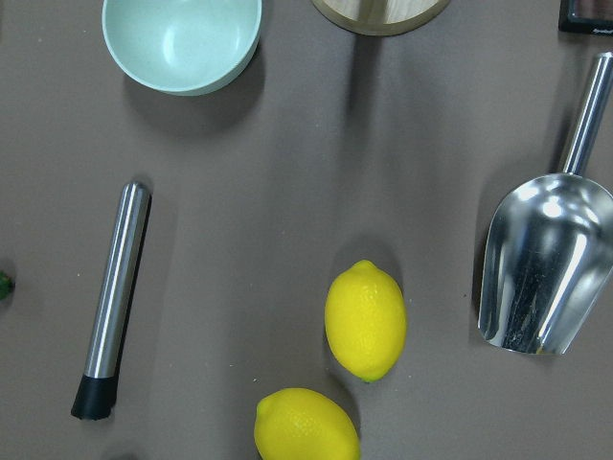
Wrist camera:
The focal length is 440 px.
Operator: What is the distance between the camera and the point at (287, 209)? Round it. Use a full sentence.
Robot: The distance from the camera to the point at (287, 209) is 16 inches.
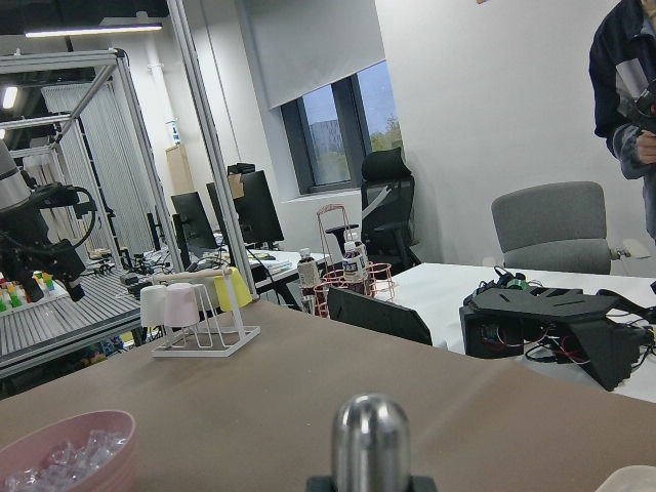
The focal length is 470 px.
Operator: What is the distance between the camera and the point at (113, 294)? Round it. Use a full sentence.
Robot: The distance from the camera to the point at (113, 294) is 85 inches.
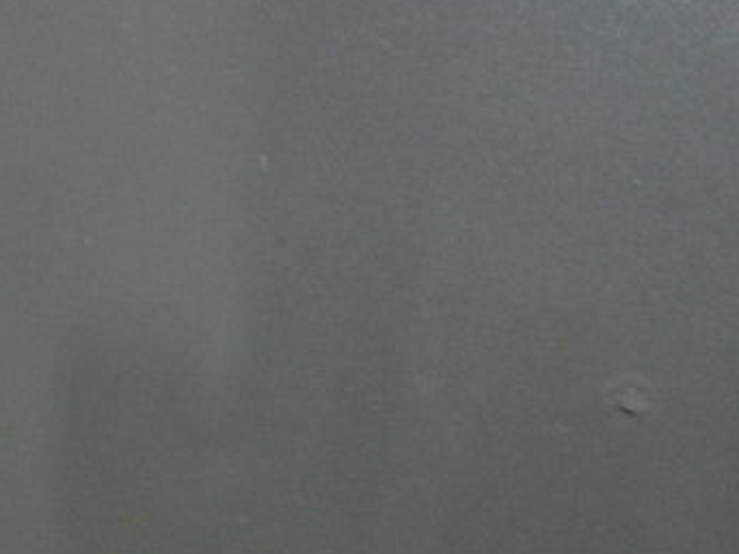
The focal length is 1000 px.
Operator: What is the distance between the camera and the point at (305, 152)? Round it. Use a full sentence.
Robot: The distance from the camera to the point at (305, 152) is 7 inches.
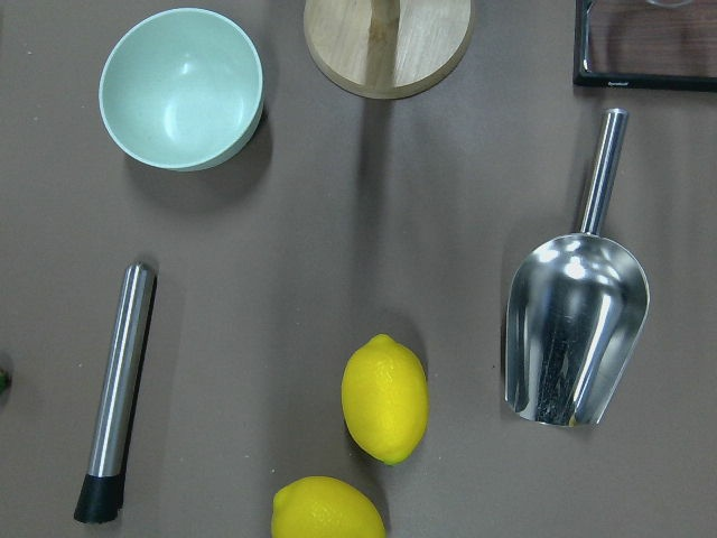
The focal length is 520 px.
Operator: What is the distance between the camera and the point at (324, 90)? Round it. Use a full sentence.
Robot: The distance from the camera to the point at (324, 90) is 18 inches.
